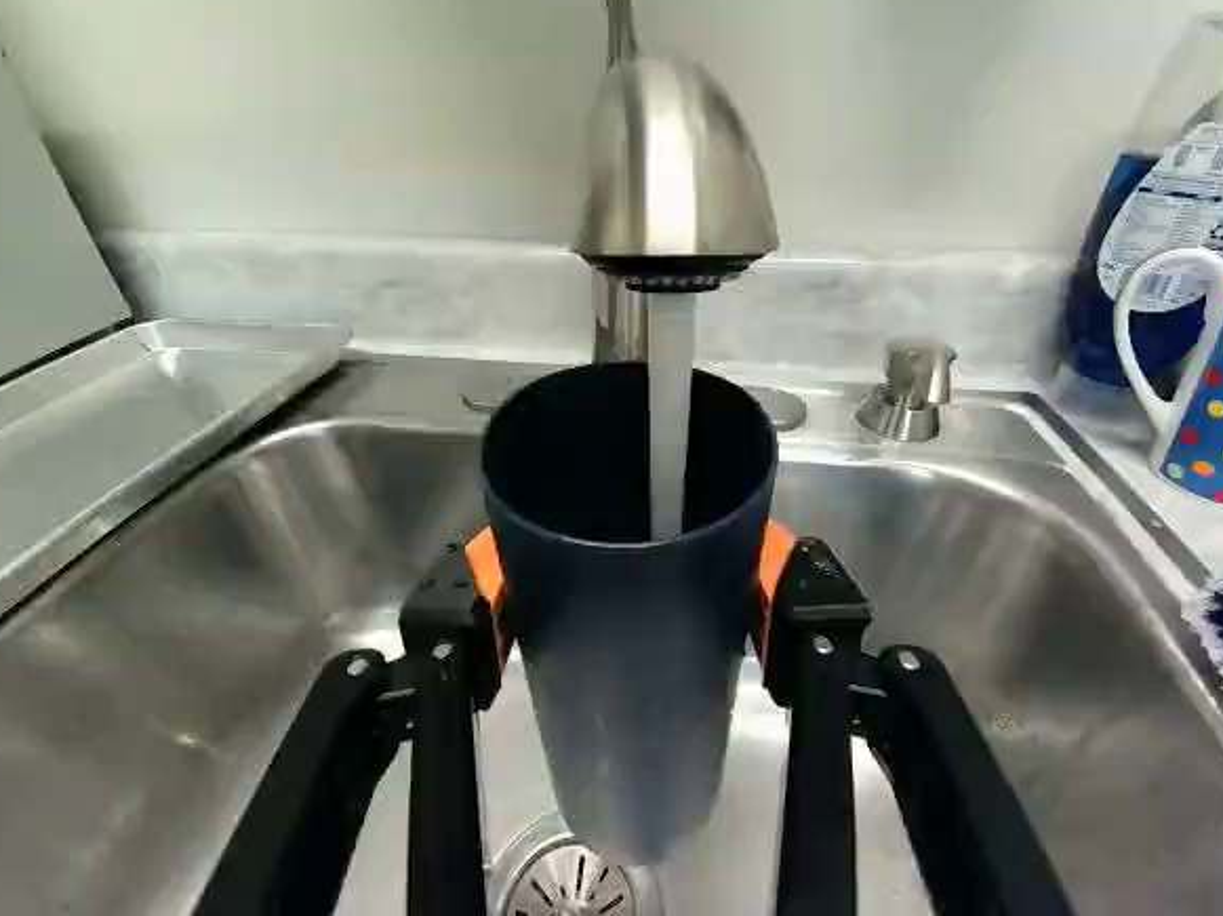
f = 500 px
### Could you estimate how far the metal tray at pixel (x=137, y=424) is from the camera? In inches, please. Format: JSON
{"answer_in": 14.3}

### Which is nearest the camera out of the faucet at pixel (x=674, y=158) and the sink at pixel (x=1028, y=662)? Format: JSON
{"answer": "faucet"}

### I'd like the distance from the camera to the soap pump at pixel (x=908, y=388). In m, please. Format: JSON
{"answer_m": 0.333}

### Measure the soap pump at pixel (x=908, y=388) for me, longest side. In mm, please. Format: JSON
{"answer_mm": 70}

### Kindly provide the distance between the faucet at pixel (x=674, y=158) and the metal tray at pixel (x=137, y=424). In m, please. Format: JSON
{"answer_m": 0.447}

